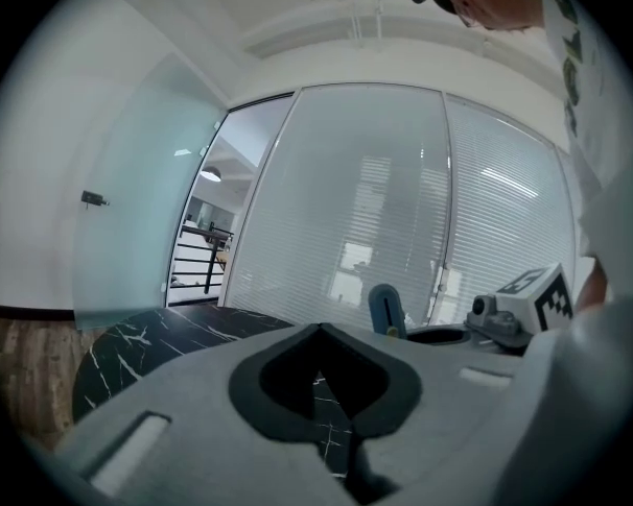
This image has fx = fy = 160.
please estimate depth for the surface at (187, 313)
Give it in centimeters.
~50.8 cm.

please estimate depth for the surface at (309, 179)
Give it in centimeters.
~82.7 cm.

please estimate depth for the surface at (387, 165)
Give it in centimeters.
~70.2 cm.

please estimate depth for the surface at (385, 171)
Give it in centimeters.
~70.2 cm.

